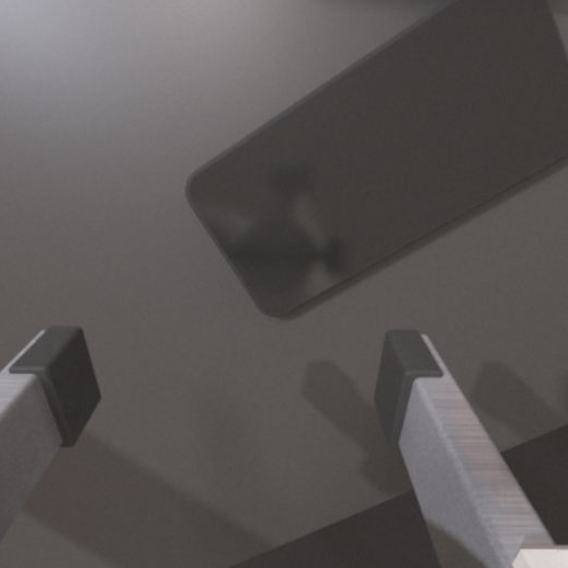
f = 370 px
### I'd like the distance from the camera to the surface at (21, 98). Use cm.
15.8 cm from the camera.

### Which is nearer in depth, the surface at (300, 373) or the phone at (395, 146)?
The phone at (395, 146), by the look of it.

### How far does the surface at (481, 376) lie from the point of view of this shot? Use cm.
About 18.9 cm from the camera.

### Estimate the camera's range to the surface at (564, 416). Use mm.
That's 194 mm.

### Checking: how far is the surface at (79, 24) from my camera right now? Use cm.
That's 15.0 cm.

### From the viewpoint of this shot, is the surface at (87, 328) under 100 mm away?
no

